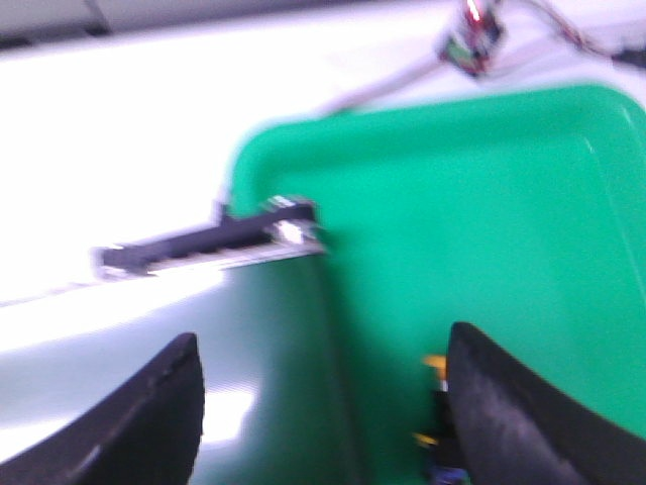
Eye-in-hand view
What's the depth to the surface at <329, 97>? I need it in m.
The depth is 0.329 m.
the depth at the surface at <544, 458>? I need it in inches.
About 2.7 in from the camera.
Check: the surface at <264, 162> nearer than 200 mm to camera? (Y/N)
N
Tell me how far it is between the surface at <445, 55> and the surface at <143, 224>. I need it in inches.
Roughly 8.8 in in a straight line.
